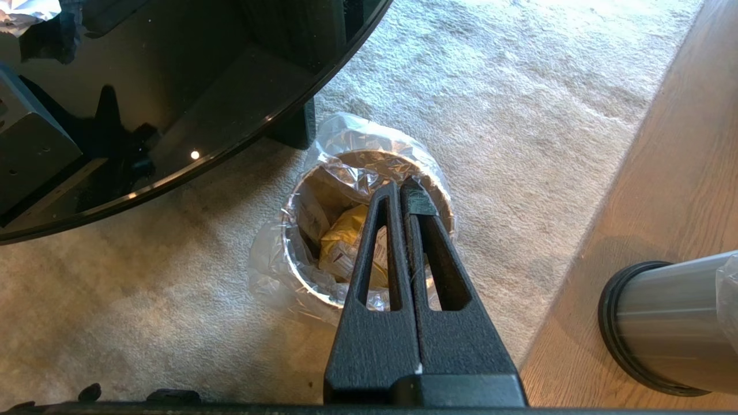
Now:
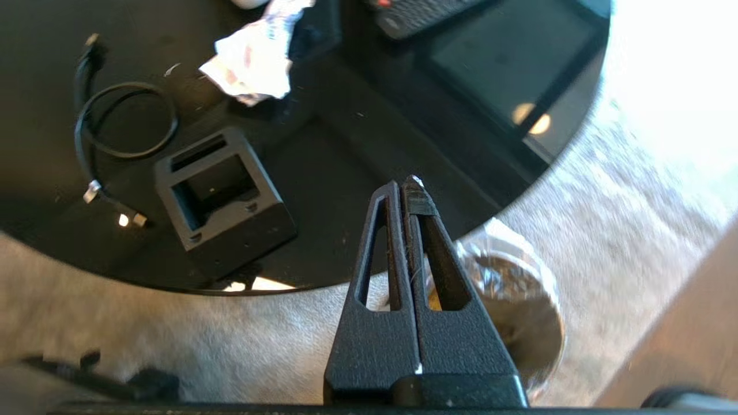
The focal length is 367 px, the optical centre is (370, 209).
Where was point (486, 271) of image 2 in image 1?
[356, 169]
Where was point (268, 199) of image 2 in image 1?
[18, 113]
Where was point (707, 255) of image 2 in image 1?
[640, 129]
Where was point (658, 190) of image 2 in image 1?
[578, 77]
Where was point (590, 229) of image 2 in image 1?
[514, 130]
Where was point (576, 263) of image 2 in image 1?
[507, 168]
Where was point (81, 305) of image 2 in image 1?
out of view
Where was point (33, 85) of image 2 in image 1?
out of view
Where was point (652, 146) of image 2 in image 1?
[563, 34]
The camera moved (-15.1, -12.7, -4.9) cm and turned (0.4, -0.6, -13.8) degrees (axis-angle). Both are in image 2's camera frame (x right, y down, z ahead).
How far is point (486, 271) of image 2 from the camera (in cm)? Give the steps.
In image 1: (356, 169)
Lens distortion: small
With the camera's turn undone = (356, 169) rotated by (-0.4, 0.6, 13.8) degrees = (369, 170)
Shift in x = 369 - 486 = -117 px
Pixels from centre = 369 - 370 = -1 px
Depth = (focal length * move right - pixels from centre * move ahead) / shift = (367 * (-15.1) - (-1) * (-4.9)) / (-117) = (-5541.7 - 4.9) / (-117) = -5546.6 / (-117) = 47.4 cm
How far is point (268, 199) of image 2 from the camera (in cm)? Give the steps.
In image 1: (18, 113)
Lens distortion: too large to triangulate
Depth: about 33.3 cm
